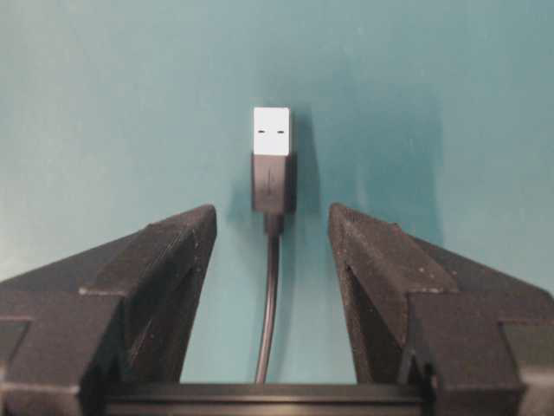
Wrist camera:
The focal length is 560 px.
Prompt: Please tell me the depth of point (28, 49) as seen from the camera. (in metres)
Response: Around 0.167 m.

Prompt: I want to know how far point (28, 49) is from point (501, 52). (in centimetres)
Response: About 13.5 cm.

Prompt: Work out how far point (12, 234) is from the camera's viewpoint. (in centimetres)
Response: Close to 17.9 cm.

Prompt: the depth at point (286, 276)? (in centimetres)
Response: Point (286, 276) sits about 16.9 cm away.

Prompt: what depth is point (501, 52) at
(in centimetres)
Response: 15.0 cm from the camera.

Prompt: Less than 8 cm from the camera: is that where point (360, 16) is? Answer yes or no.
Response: No

